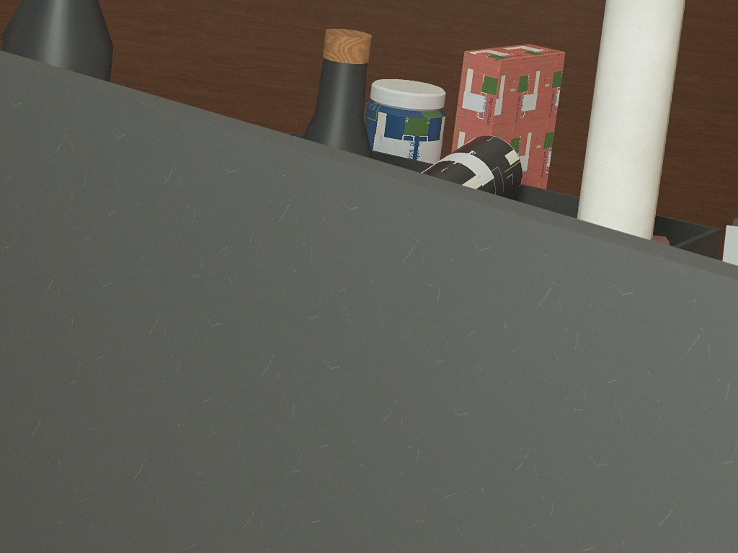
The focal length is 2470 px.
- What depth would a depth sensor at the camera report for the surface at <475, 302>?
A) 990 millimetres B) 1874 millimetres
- A
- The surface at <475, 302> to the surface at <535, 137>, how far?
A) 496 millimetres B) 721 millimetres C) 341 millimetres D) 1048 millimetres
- D
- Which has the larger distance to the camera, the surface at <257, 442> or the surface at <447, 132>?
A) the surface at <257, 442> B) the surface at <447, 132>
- B
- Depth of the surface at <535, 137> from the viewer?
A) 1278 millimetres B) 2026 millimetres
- B
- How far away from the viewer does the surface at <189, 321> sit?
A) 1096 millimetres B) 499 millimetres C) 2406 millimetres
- A
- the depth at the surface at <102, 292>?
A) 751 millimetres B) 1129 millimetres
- B
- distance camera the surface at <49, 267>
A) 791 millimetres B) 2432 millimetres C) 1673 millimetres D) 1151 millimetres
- D
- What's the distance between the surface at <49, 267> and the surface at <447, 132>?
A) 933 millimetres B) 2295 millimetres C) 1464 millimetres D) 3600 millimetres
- D
